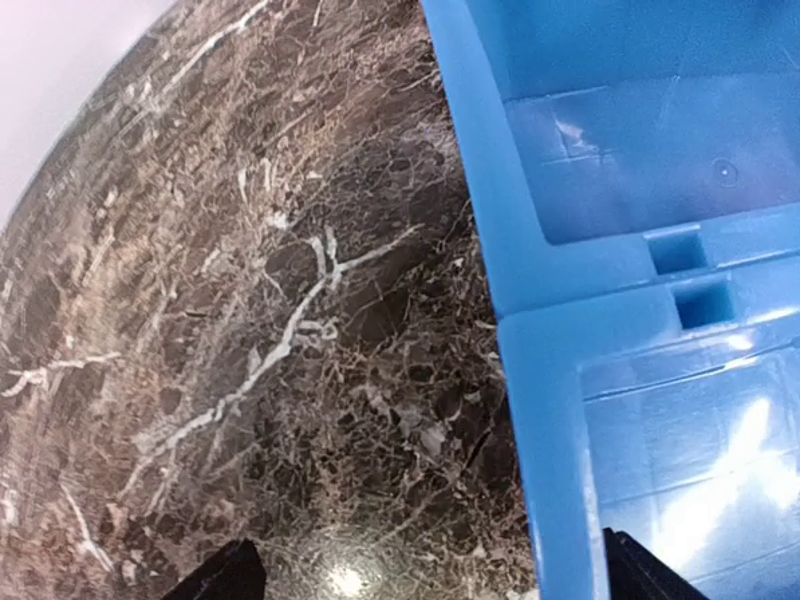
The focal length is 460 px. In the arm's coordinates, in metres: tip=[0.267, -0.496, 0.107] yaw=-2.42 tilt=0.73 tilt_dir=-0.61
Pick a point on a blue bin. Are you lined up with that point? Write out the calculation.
Blue bin: at (659, 147)
Spot straight below the gripper: (473, 514)
Error right in the picture: about 0.102 m
Error up in the picture: about 0.160 m
Picture right, in the arm's axes = (cos(yaw), sin(yaw)) = (cos(-2.42), sin(-2.42)) = (-0.751, -0.661)
Picture up, in the arm's axes = (-sin(yaw), cos(yaw)) = (0.661, -0.751)
Move = error right * picture right + error up * picture up = 0.102 * (-0.751, -0.661) + 0.160 * (0.661, -0.751) = (0.029, -0.188) m
New position = tip + move = (0.267, -0.496) + (0.029, -0.188) = (0.296, -0.684) m
Distance to move = sqrt(0.029^2 + (-0.188)^2) = 0.190 m
Lined up (within 0.02 m)? 0.190 >= 0.02, so no
